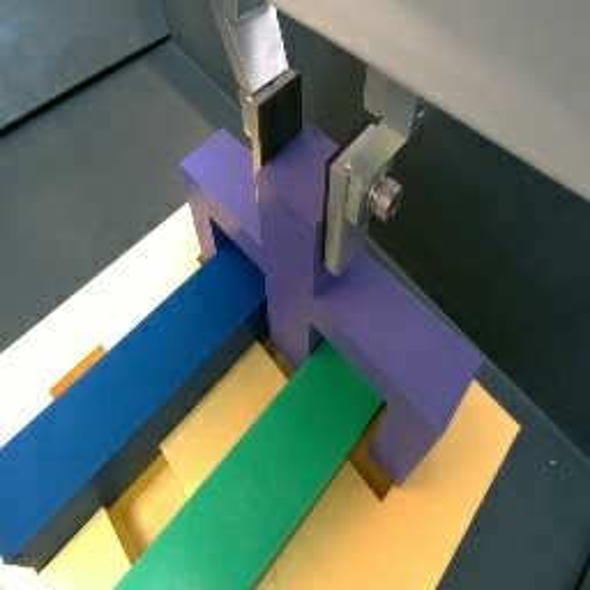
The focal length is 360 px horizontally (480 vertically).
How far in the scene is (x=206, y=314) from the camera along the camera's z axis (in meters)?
0.193

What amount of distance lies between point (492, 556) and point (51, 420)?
25.5 centimetres

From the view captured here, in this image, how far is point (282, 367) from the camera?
22.7 cm

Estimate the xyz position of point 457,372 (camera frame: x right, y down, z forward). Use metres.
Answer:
(0.066, 0.023, 0.140)

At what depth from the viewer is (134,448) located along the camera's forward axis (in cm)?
17.4

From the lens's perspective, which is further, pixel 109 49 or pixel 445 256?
pixel 109 49

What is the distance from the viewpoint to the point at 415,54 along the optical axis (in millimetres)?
69

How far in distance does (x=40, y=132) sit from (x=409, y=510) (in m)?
0.423

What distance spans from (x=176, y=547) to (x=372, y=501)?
0.312 feet

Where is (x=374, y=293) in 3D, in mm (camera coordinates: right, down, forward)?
(37, 0, 156)

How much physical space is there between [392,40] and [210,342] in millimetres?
142

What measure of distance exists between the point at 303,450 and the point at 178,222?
15.3 centimetres

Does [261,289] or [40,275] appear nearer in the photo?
[261,289]

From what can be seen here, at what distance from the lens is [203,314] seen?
192mm

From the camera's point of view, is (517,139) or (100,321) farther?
(100,321)

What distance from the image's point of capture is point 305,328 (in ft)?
0.582

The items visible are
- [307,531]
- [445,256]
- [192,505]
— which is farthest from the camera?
[445,256]

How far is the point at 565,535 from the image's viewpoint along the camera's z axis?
0.739 feet

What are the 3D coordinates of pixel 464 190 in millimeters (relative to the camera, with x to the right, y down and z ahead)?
(121, -54, 245)

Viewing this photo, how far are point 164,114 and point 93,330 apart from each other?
0.762ft

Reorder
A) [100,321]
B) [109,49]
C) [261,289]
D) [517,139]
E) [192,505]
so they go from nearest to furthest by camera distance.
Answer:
[517,139]
[192,505]
[261,289]
[100,321]
[109,49]

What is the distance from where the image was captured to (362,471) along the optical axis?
0.652 ft

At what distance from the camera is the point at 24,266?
0.985 feet
